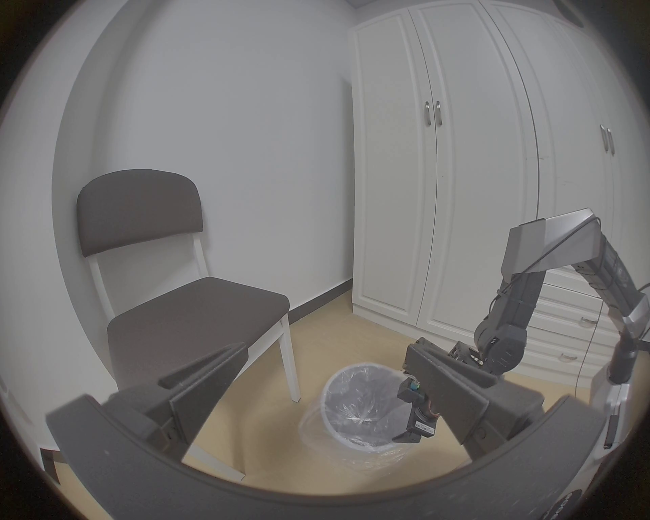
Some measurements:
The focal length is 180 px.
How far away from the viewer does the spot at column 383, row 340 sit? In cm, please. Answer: The spot at column 383, row 340 sits about 83.4 cm away.
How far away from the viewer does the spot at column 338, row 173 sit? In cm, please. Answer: The spot at column 338, row 173 sits about 104.8 cm away.
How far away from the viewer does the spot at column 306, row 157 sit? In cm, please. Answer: The spot at column 306, row 157 sits about 84.1 cm away.
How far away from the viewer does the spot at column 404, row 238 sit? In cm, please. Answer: The spot at column 404, row 238 sits about 74.2 cm away.
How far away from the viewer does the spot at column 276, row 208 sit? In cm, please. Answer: The spot at column 276, row 208 sits about 78.1 cm away.
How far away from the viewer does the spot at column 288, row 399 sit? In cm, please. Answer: The spot at column 288, row 399 sits about 52.6 cm away.
